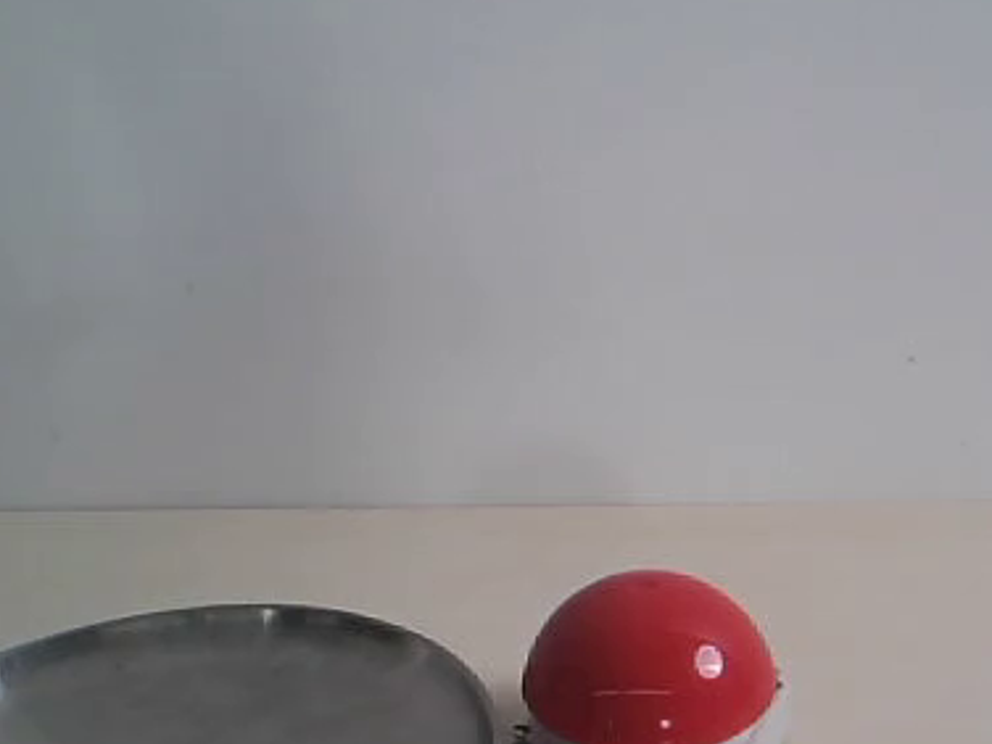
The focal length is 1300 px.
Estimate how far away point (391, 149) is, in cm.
64.4
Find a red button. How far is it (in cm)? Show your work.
Location: (647, 666)
Opposite edges: (528, 663), (774, 663)
Span in pixels = 774 − 528 = 246 px
Actual span ≈ 8.9 cm
Distance = focal length × actual span / span in pixels = 1300 × 8.9 / 246 = 47.0 cm
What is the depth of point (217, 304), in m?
0.692
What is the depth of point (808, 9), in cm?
59.9
